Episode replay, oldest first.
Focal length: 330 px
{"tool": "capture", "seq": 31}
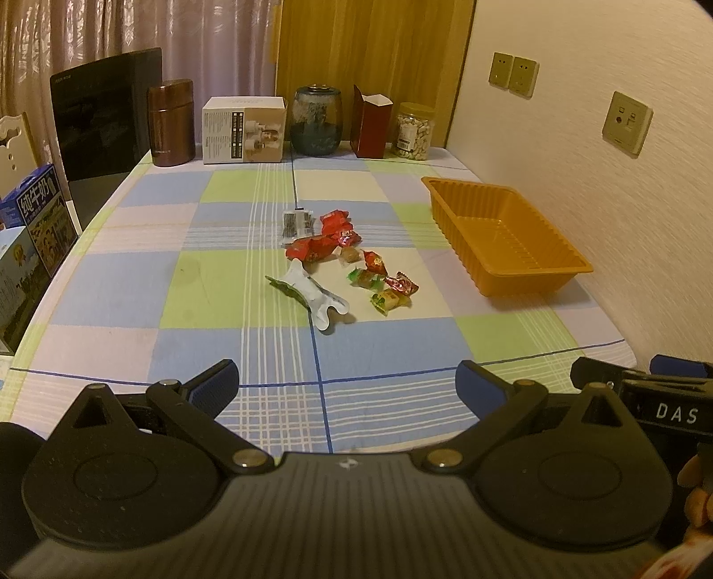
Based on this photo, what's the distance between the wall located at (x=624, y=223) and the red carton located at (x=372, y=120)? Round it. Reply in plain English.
Best guess: 58 cm.
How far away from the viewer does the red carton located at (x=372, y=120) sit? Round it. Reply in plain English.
The camera is 71 cm from the red carton located at (x=372, y=120).
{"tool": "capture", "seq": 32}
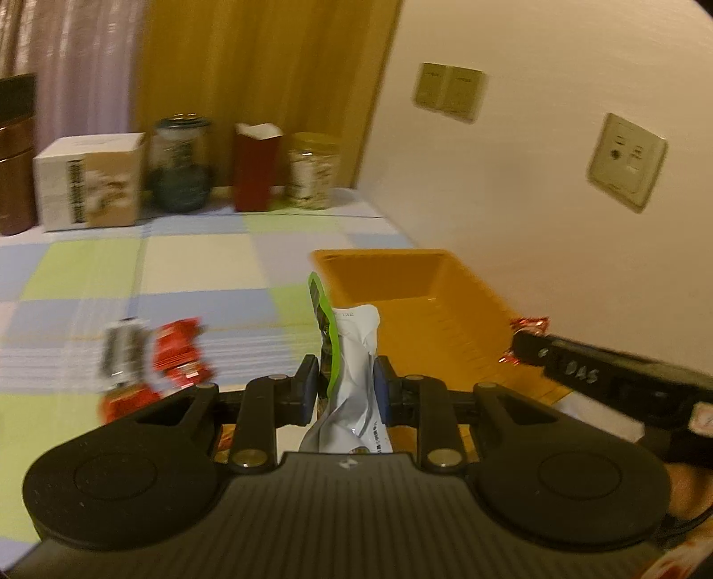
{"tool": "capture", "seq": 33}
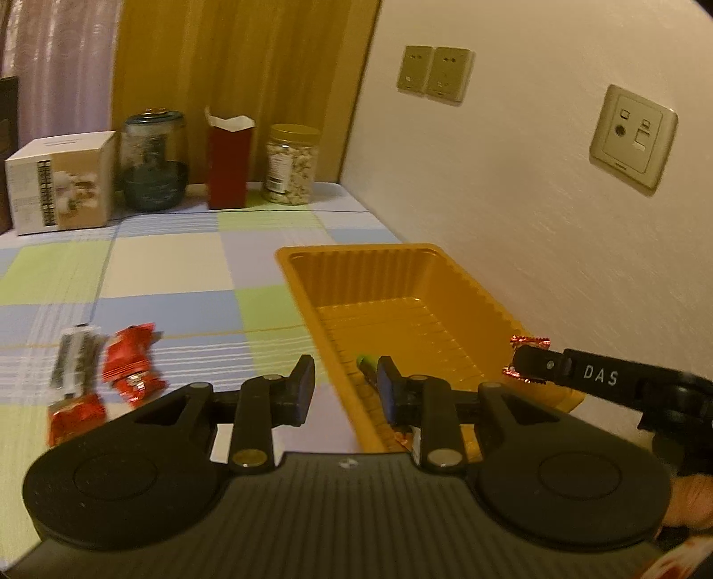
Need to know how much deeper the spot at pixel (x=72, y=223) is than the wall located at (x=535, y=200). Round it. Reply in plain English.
5 cm more distance.
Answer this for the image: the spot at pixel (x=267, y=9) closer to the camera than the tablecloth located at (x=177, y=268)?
No.
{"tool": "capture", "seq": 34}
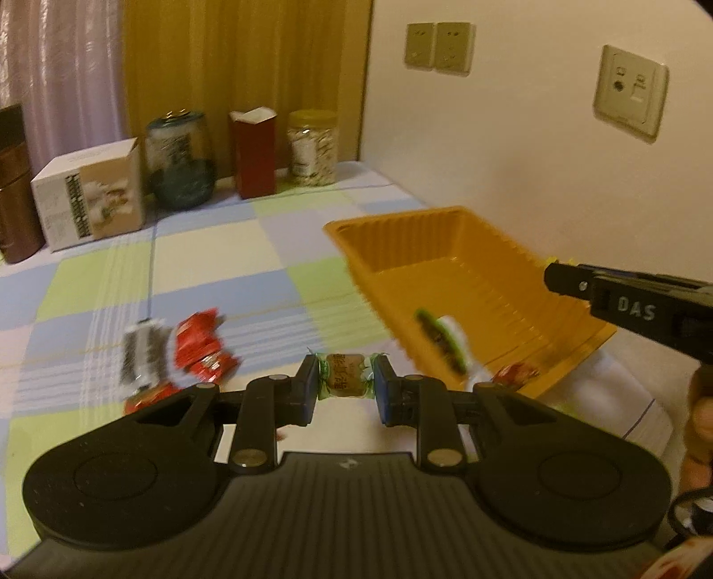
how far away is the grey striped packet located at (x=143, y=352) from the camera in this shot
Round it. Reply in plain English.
About 26 cm.
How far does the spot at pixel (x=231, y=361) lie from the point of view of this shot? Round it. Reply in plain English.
Estimated at 28 cm.
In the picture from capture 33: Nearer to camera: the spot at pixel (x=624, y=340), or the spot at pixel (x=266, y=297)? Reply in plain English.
The spot at pixel (x=624, y=340) is in front.
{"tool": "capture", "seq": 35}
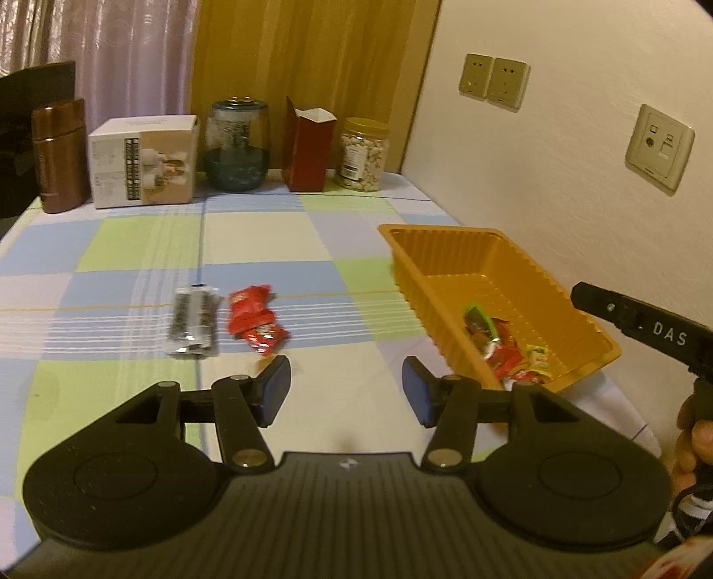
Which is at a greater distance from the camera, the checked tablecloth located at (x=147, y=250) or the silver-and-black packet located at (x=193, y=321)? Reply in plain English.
It's the checked tablecloth.
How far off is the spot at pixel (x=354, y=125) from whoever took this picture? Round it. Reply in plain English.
Estimated at 60 cm.
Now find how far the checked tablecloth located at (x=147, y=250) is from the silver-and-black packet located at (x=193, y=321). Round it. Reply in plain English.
My estimate is 18 cm.
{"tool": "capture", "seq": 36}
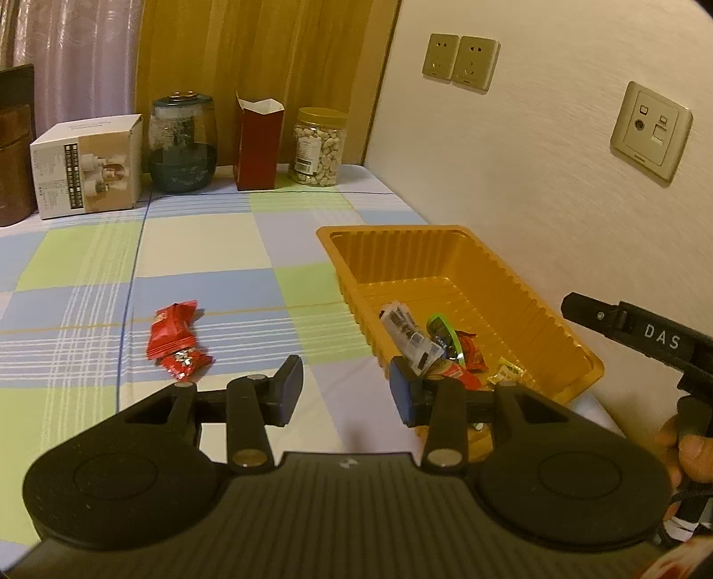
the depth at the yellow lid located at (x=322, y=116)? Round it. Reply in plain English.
Its depth is about 54 cm.
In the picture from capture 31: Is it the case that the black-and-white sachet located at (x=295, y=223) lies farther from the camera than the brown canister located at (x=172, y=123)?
No.
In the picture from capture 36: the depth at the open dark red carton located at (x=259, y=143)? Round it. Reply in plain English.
I'd say 50 cm.
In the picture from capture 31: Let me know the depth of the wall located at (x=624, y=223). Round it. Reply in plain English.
Depth: 39 cm.
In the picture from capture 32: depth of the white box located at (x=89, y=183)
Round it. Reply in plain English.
It's roughly 39 cm from the lens.
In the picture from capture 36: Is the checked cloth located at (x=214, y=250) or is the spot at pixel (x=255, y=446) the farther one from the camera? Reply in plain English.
The farther one is the checked cloth located at (x=214, y=250).
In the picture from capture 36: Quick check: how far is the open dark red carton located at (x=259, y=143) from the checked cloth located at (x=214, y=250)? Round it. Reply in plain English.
About 21 cm.
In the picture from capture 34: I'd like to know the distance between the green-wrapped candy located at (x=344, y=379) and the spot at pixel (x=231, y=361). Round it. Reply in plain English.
roughly 18 cm
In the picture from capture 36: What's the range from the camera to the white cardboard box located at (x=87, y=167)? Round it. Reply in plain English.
37 cm from the camera.
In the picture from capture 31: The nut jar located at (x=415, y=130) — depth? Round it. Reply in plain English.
Roughly 76 cm.
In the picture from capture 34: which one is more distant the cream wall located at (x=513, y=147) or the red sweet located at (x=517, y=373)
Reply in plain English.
The cream wall is deeper.
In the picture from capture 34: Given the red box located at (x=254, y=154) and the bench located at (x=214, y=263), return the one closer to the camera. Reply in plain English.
The bench is closer.
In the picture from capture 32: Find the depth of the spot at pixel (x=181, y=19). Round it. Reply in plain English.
The spot at pixel (x=181, y=19) sits about 41 cm away.
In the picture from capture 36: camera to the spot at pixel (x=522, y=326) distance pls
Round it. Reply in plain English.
Close to 34 cm.
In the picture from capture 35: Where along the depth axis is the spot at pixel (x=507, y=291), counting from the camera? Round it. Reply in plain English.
Approximately 44 cm.
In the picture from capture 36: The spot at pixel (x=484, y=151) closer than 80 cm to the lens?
Yes.
